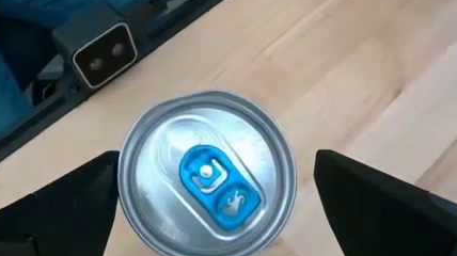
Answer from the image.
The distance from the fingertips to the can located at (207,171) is 8 mm.
